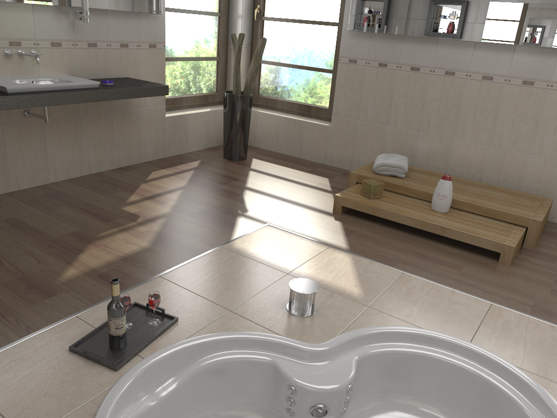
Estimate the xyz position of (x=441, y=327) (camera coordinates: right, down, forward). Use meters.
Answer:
(0.79, 0.58, 2.34)

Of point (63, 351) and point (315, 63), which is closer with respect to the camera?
point (63, 351)

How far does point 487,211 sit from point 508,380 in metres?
1.62

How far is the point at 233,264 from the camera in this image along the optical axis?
9.10ft

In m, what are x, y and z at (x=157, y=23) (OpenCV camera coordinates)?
(-1.06, -1.62, 4.21)

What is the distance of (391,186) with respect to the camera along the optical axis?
380 centimetres

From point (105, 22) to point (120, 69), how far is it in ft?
1.28

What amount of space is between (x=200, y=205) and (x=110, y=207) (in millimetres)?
641

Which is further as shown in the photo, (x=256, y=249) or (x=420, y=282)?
(x=256, y=249)

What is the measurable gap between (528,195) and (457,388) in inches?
84.3

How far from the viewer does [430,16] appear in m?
3.94

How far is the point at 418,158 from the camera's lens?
4383 millimetres

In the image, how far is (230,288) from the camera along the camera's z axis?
2522mm

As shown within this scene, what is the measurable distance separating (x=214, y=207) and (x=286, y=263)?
97 cm

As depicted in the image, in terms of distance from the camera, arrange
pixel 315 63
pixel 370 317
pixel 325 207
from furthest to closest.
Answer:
pixel 315 63 > pixel 325 207 > pixel 370 317

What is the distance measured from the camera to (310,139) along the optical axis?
498 cm

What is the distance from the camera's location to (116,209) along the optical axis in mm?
3402

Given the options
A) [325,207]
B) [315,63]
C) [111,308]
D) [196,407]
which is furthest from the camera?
[315,63]

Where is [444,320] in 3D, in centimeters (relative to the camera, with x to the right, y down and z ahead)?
(82, 56, 240)

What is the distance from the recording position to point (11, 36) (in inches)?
128

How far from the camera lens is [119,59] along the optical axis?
13.1 ft

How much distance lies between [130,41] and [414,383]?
3405mm
